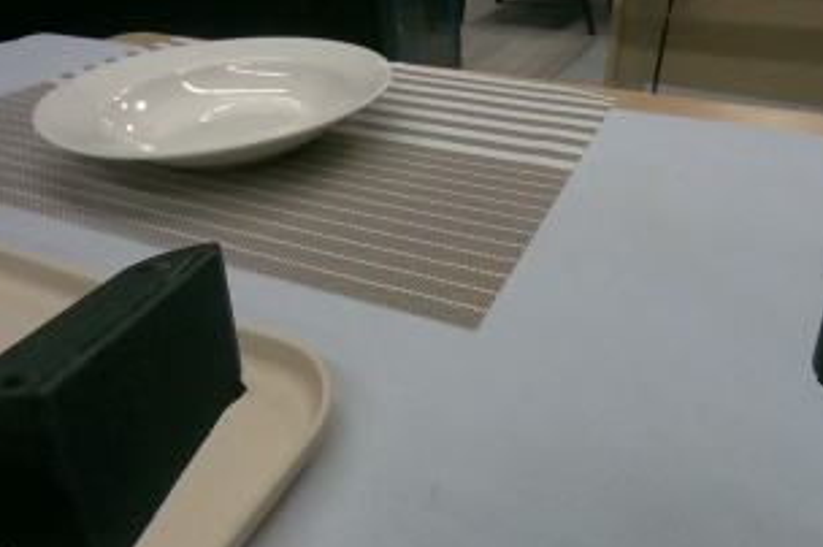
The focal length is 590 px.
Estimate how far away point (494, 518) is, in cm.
17.2
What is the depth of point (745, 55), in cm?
138.9
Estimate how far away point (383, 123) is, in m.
0.412
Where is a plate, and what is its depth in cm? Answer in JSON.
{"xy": [220, 104], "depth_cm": 42.1}
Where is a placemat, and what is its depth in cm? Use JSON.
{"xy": [391, 215], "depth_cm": 31.3}
